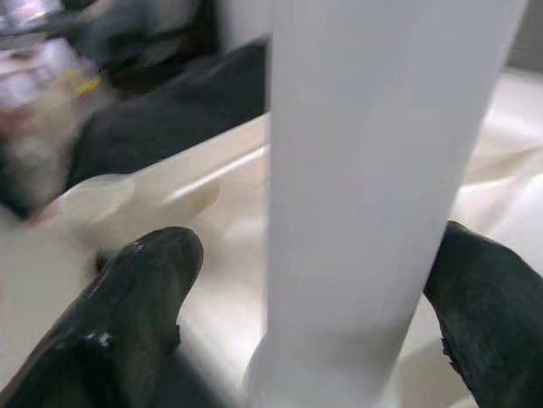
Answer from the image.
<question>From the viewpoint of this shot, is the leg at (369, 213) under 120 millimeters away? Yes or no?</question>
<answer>yes</answer>
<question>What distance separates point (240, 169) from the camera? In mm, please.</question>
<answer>279</answer>
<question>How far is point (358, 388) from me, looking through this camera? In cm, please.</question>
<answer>9.3</answer>
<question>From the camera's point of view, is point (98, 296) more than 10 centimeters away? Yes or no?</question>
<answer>no</answer>
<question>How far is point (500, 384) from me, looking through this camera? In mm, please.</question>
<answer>63</answer>
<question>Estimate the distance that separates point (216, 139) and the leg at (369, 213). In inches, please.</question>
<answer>10.2</answer>
